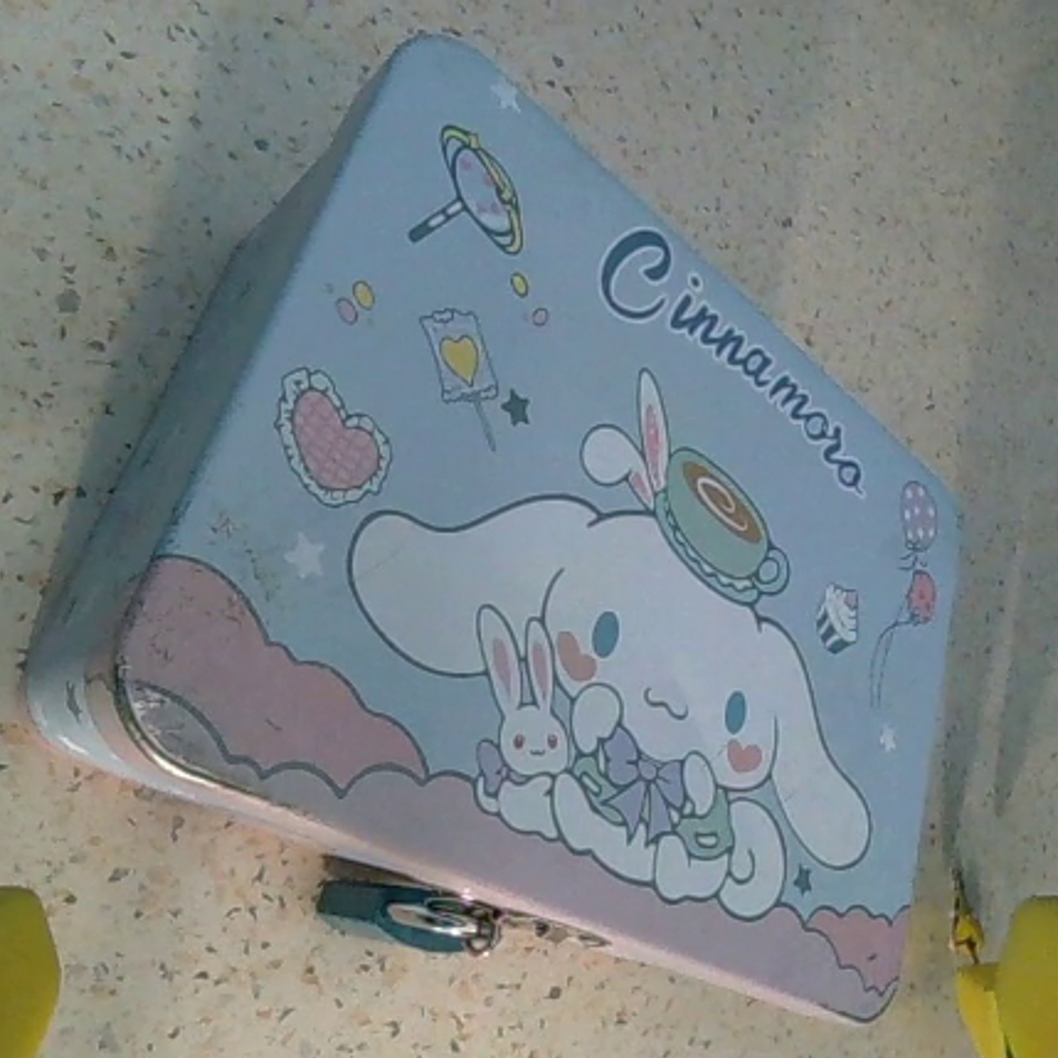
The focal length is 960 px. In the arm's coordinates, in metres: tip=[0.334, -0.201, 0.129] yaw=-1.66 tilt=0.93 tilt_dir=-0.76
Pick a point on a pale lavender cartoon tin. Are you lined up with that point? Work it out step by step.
Pale lavender cartoon tin: at (536, 494)
Where the gripper would land if it went straight down: (138, 867)
Error right in the image ≈ 0.035 m
Error up in the image ≈ 0.061 m
Image right, in the arm's axes = (cos(yaw), sin(yaw)) = (cos(-1.66), sin(-1.66)) = (-0.089, -0.996)
Image up, in the arm's axes = (-sin(yaw), cos(yaw)) = (0.996, -0.089)
Move = error right × image right + error up × image up = 0.035 × (-0.089, -0.996) + 0.061 × (0.996, -0.089) = (0.058, -0.040) m
Goal = tip + move = (0.334, -0.201) + (0.058, -0.040) = (0.392, -0.241) m
Distance to move = √(0.058² + (-0.040)²) = 0.070 m
Lined up (within 0.02 m)? 0.070 ≥ 0.02, so no
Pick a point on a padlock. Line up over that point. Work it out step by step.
Padlock: at (408, 916)
Where the gripper would land if it went straight down: (138, 867)
Error right in the image ≈ 0.041 m
Error up in the image ≈ -0.009 m
Image right, in the arm's axes = (cos(yaw), sin(yaw)) = (cos(-1.66), sin(-1.66)) = (-0.089, -0.996)
Image up, in the arm's axes = (-sin(yaw), cos(yaw)) = (0.996, -0.089)
Move = error right × image right + error up × image up = 0.041 × (-0.089, -0.996) + (-0.009) × (0.996, -0.089) = (-0.013, -0.040) m
Goal = tip + move = (0.334, -0.201) + (-0.013, -0.040) = (0.321, -0.241) m
Distance to move = √((-0.013)² + (-0.040)²) = 0.042 m
Lined up before moving (within 0.02 m)? 0.042 ≥ 0.02, so no
